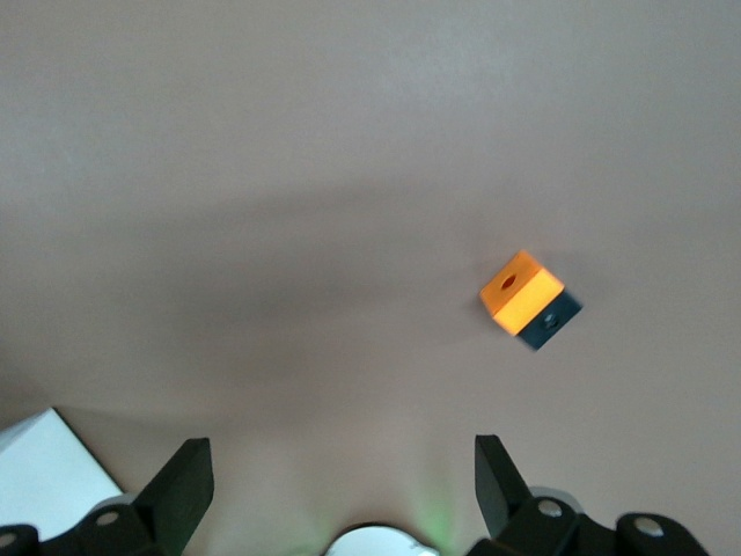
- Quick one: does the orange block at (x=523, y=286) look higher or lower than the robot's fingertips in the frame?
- In the frame, the orange block at (x=523, y=286) appears higher than the robot's fingertips.
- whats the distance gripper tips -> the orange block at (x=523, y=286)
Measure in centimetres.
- 33.9 centimetres in a straight line.
